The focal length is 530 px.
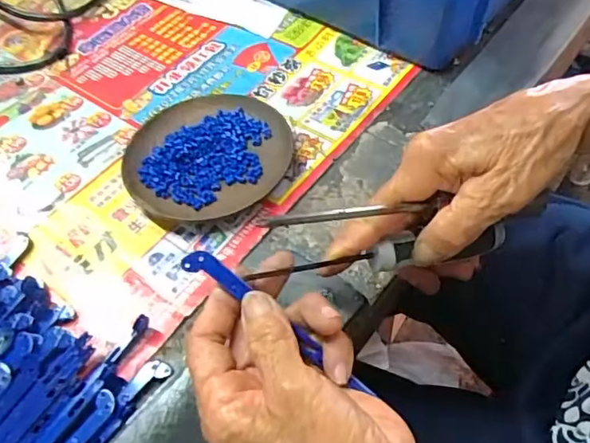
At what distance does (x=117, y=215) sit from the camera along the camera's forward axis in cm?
36.2

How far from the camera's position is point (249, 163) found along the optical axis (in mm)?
369

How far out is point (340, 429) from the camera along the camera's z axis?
19.5 centimetres

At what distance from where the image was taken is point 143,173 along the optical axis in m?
0.368

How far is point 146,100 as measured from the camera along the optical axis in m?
0.432

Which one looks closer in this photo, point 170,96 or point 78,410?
point 78,410

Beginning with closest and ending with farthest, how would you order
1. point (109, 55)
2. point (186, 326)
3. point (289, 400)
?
point (289, 400), point (186, 326), point (109, 55)

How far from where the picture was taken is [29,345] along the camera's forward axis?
291 millimetres

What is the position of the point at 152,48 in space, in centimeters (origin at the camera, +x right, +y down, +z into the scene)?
(-12.7, -15.4, 47.4)

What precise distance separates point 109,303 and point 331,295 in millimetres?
135

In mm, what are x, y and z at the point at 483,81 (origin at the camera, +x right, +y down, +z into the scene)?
(144, -107, 406)

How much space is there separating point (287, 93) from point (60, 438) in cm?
28.5

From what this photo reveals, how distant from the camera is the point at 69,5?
51.9 cm

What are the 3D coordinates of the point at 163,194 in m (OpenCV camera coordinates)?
(-0.088, -0.018, 0.356)

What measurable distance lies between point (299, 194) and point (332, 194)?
2.2cm

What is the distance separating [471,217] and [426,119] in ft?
0.545

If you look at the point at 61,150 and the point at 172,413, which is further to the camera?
the point at 61,150

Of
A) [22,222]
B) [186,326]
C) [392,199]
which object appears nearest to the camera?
[392,199]

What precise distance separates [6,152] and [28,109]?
5.0 cm

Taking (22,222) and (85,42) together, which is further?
(85,42)

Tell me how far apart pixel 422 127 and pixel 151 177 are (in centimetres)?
19.5

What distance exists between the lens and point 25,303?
31.2 centimetres

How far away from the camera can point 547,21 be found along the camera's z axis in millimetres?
445
